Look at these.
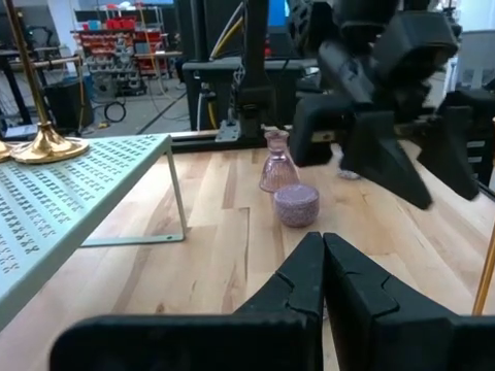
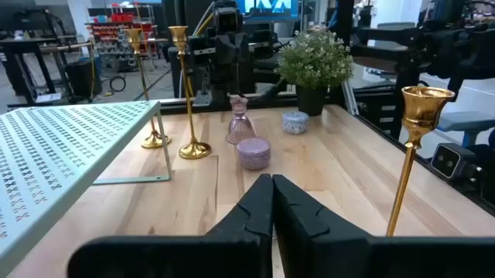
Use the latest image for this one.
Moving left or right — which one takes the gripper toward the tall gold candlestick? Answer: right
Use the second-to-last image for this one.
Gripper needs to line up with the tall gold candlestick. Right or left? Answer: left
